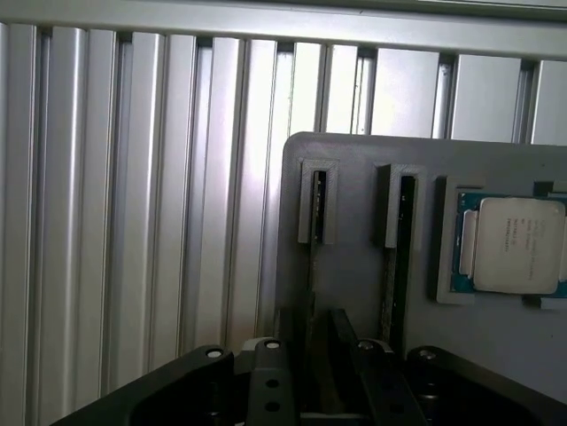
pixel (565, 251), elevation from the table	2.0 cm
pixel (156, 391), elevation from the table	9.8 cm
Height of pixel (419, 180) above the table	3.2 cm
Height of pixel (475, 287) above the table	2.1 cm
